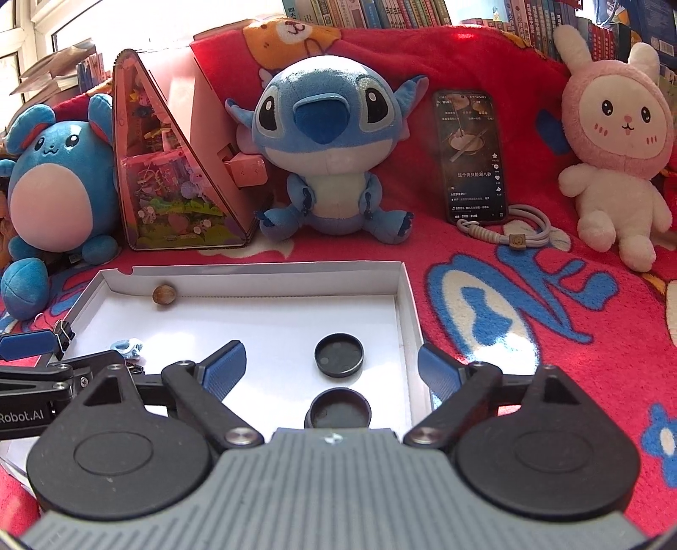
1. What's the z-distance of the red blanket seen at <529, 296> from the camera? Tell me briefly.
24.0 cm from the camera.
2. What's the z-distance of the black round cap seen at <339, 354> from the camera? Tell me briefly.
21.3 cm from the camera.
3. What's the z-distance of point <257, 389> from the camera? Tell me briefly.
19.6 cm from the camera.
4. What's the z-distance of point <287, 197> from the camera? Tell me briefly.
34.1 cm from the camera.
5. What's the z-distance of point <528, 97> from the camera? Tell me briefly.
30.3 cm from the camera.
